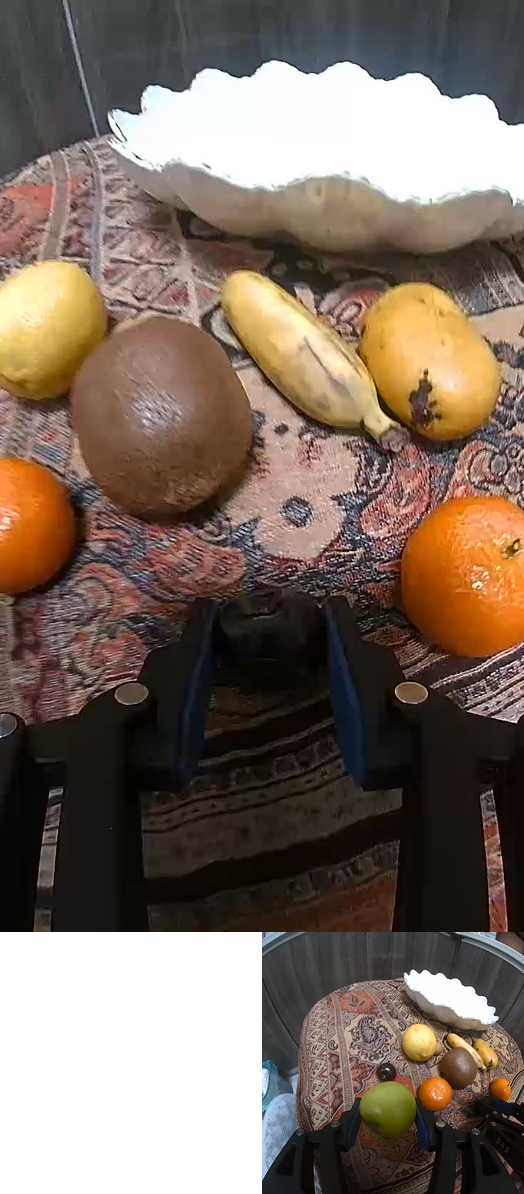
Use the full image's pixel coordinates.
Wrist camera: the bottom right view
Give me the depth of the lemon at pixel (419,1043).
0.167 metres
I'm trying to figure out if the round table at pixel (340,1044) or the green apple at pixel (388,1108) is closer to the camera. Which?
the green apple
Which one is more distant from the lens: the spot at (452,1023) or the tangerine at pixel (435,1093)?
the spot at (452,1023)
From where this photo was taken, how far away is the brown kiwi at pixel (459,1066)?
0.157 metres
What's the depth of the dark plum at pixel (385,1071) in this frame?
0.164 metres
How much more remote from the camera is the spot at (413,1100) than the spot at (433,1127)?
0.030 metres
